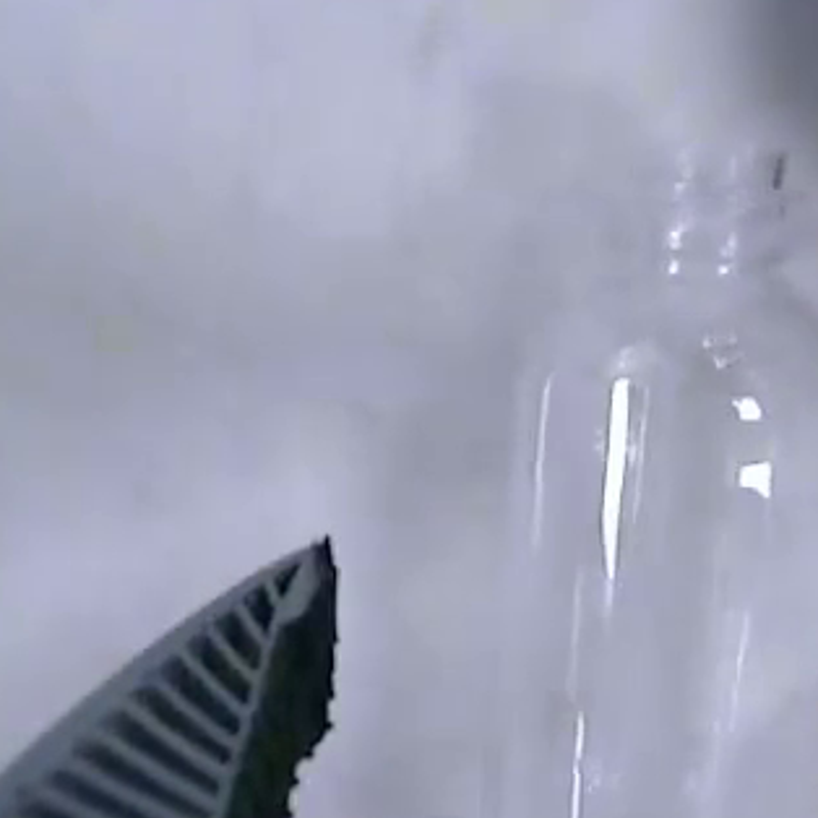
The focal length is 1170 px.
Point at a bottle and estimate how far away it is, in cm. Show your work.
Location: (647, 548)
Endpoints: (513, 574), (761, 600)
Size in pixels = sqrt((761 - 513)^2 + (600 - 574)^2) = 249 px
Actual size: about 3.6 cm
Distance from the camera = focal length * actual size / size in pixels = 1170 * 3.6 / 249 = 16.9 cm
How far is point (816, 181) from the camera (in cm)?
15.5
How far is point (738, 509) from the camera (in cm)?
16.5
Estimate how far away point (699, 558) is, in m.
0.167
